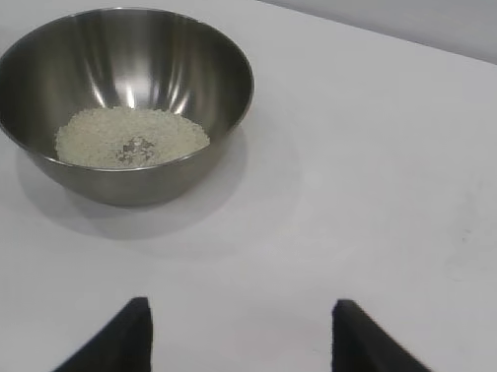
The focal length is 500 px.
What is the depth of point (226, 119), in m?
0.466
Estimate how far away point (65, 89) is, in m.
0.477
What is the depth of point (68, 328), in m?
0.361
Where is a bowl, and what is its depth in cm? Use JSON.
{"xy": [144, 58], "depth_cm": 50.5}
